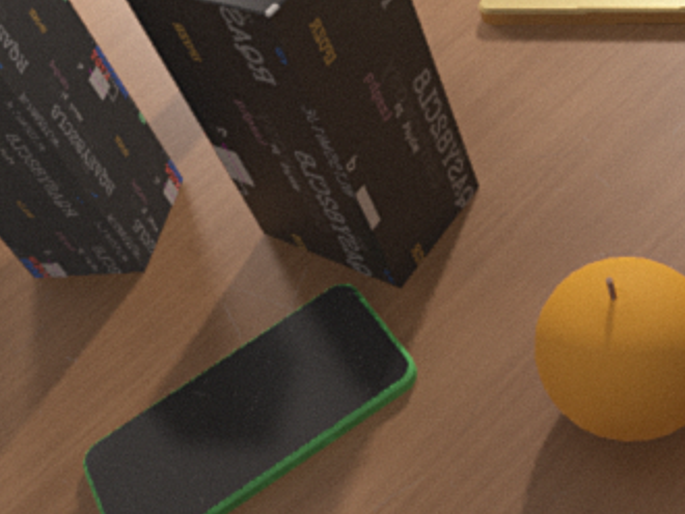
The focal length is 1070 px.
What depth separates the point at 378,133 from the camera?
453mm

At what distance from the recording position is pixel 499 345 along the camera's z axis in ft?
1.519

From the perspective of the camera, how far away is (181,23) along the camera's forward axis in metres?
0.432

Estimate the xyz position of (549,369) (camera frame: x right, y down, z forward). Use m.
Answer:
(0.075, 0.041, 0.392)

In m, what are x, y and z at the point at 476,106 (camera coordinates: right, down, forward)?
(0.072, -0.080, 0.566)

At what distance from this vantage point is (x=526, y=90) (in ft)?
1.841

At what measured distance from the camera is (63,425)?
0.519 meters

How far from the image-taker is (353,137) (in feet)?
1.449

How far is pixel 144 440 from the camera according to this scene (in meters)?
0.485

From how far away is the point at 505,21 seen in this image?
59.7 cm

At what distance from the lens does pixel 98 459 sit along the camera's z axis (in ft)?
1.598
